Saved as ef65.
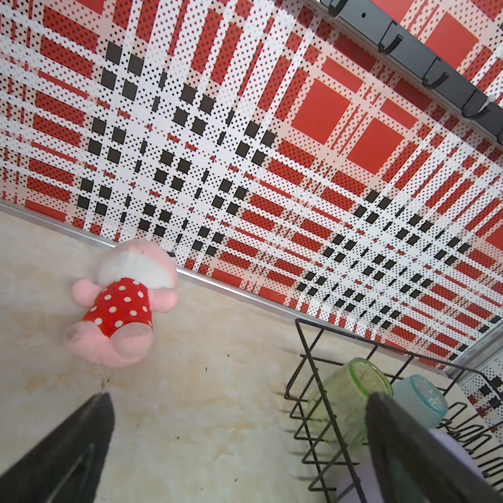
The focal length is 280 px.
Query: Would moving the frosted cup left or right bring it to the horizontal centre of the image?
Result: Left
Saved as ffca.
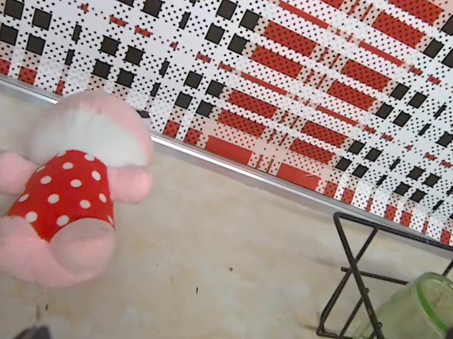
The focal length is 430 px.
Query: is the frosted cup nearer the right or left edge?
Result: Right
